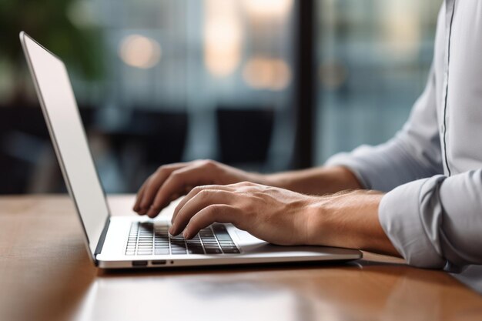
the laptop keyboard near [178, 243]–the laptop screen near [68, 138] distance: 0.155 metres
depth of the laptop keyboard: 0.906 metres
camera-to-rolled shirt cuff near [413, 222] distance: 0.845 metres
